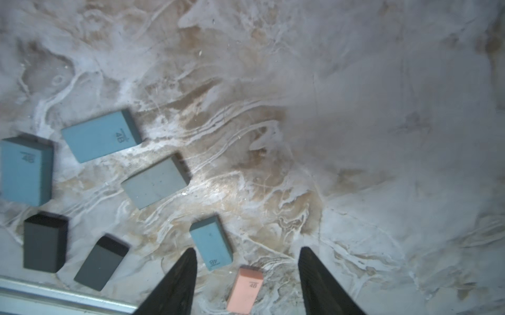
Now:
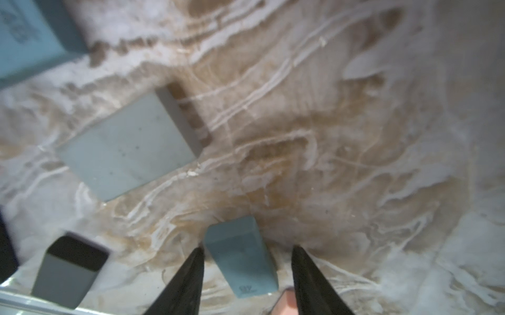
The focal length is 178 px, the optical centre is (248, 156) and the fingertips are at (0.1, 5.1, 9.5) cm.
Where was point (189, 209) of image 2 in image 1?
[181, 214]
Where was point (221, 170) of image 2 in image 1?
[199, 191]
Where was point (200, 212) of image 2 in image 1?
[187, 216]
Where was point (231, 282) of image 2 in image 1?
[205, 258]
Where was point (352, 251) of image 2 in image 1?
[273, 236]
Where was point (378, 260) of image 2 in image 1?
[289, 241]
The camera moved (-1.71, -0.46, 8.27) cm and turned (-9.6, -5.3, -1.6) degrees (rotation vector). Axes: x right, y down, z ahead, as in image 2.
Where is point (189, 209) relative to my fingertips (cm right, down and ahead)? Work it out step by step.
Match in image 1: (181, 214)
Lens distortion: small, but non-square pixels can throw off triangulation
Depth by eye ≈ 8.4 cm
Right of the camera = (x - centre x) · depth / focal length = (189 - 248) · 8.4 / 178 = -2.8 cm
Down from the camera = (y - centre y) · depth / focal length = (209 - 156) · 8.4 / 178 = 2.5 cm
From the fingertips = (right, down, depth) - fingertips = (-2.8, 2.5, 8.4) - (0.1, 5.1, 9.5) = (-2.9, -2.6, -1.1) cm
Between the fingers? no
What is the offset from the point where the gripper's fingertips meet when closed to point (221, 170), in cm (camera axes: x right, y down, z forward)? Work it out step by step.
Match in image 1: (199, 191)
Lens distortion: small, but non-square pixels can throw off triangulation
Depth by eye ≈ 7.5 cm
Right of the camera = (x - centre x) · depth / focal length = (221 - 248) · 7.5 / 178 = -1.1 cm
Down from the camera = (y - centre y) · depth / focal length = (170 - 156) · 7.5 / 178 = 0.6 cm
From the fingertips = (right, down, depth) - fingertips = (-1.1, 0.6, 7.5) - (0.1, 5.1, 9.5) = (-1.2, -4.5, -2.0) cm
Between the fingers? no
